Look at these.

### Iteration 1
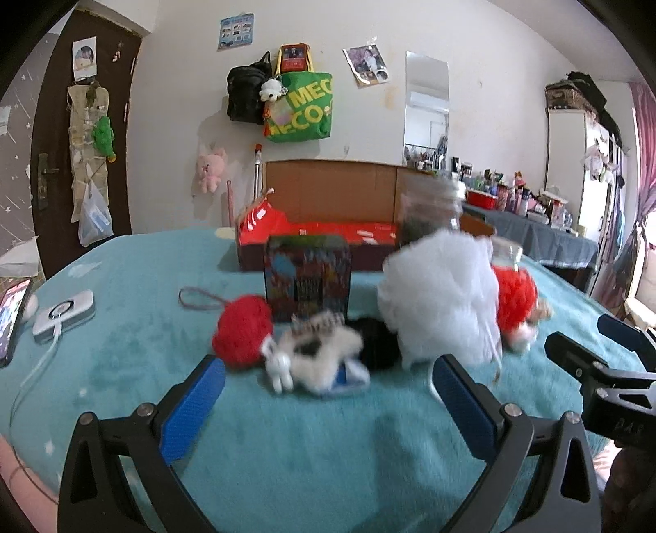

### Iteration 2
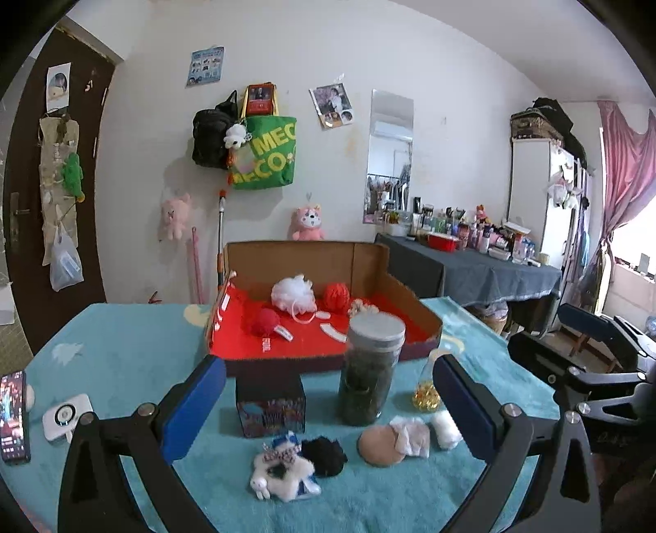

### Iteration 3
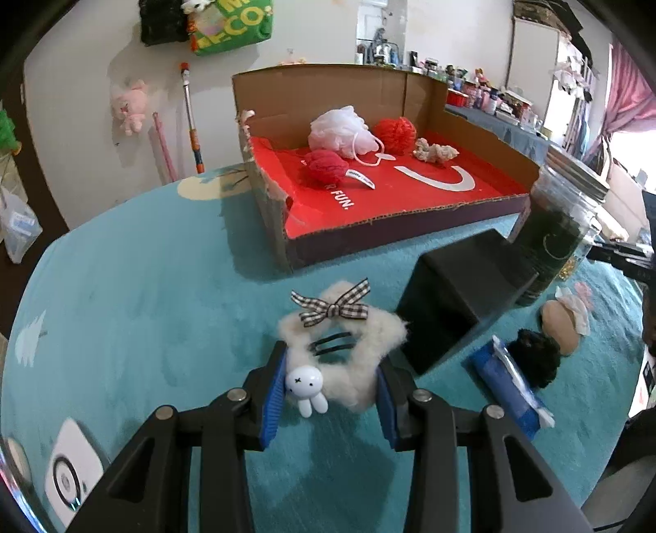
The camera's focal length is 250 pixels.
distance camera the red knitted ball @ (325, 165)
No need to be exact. around 24cm
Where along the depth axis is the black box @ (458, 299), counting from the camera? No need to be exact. around 9cm
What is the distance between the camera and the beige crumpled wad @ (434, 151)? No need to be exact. around 32cm
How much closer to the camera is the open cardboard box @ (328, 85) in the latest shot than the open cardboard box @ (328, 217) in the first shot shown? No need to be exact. 23cm
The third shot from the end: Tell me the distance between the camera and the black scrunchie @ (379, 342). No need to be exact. around 15cm
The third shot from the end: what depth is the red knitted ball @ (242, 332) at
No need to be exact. around 14cm
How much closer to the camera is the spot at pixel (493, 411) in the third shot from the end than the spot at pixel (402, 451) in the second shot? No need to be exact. 15cm
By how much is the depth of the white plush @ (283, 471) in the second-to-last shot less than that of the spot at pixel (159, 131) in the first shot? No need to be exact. 87cm
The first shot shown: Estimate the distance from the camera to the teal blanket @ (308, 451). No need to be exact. around 10cm
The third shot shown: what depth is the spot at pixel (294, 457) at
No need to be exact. around 10cm
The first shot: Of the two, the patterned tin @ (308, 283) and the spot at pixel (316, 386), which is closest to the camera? the spot at pixel (316, 386)
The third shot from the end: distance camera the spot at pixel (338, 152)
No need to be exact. around 124cm
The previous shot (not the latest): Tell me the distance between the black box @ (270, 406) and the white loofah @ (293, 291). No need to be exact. around 29cm
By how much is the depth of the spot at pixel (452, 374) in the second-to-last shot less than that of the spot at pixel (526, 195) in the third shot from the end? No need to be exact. 93cm
